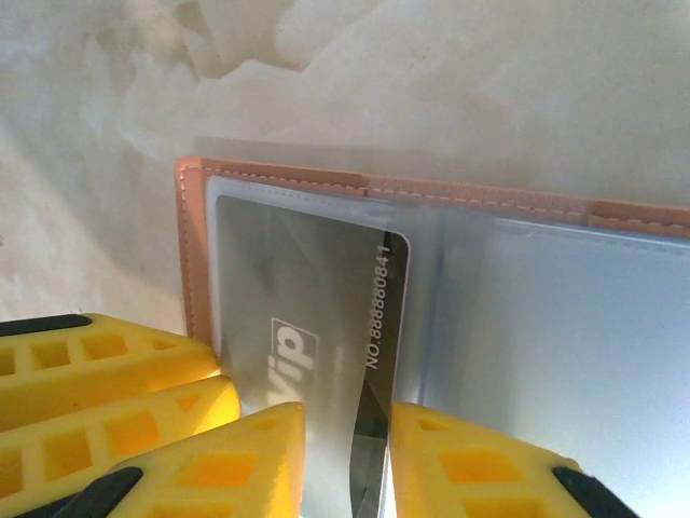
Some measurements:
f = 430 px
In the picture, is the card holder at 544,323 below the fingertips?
No
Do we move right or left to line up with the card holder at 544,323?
Right
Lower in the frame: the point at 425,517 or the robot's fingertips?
The point at 425,517
